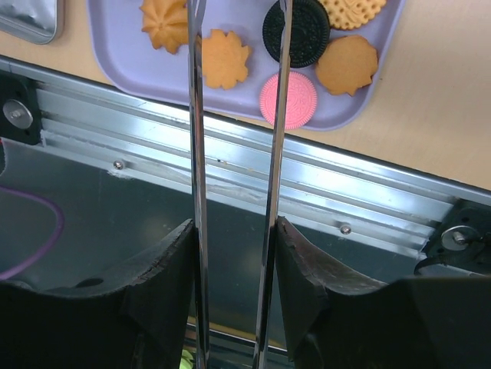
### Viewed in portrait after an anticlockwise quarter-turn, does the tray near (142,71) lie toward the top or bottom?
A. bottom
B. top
A

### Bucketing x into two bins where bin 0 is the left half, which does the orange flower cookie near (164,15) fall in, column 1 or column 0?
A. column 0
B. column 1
A

